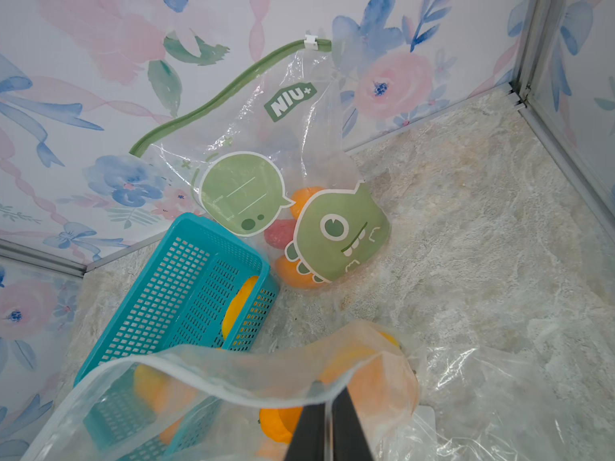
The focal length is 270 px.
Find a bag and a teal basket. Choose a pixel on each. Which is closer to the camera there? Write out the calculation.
Bag: pixel (270, 174), depth ≈ 37.8 cm
Teal basket: pixel (171, 312), depth ≈ 56.5 cm
Depths: 37.8 < 56.5
Closer: bag
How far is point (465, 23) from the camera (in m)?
0.431
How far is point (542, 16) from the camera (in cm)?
41.6
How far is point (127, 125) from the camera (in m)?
0.476
